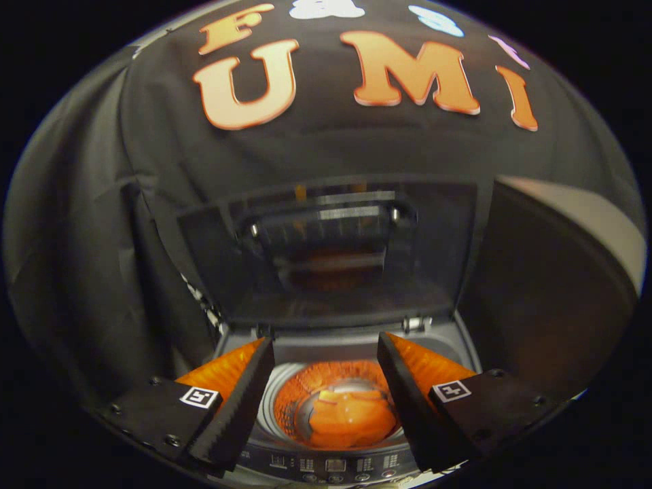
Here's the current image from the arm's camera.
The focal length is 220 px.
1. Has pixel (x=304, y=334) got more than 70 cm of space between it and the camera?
no
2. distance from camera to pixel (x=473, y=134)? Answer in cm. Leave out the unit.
44.9
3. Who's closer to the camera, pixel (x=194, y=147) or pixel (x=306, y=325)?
pixel (x=306, y=325)
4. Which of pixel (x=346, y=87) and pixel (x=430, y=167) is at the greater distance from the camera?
pixel (x=430, y=167)
